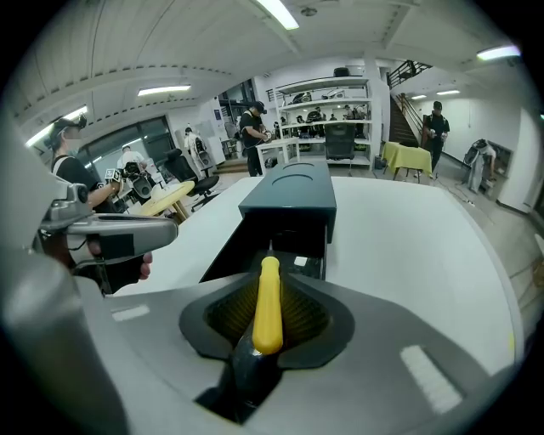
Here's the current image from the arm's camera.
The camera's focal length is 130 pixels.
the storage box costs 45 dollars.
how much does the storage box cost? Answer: 45 dollars
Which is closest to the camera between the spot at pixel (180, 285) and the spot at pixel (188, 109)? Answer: Looks like the spot at pixel (180, 285).
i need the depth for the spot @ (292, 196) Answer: 0.20 metres or so.
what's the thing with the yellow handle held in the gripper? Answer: it looks like a screwdriver.
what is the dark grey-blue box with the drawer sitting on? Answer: it's sitting on the white table.
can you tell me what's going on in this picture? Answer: a gripper is holding a yellow-handled tool over an open drawer in a dark box on a white table, with people and shelves in the background of a workshop-like room.
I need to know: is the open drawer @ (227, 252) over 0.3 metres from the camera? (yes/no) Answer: No
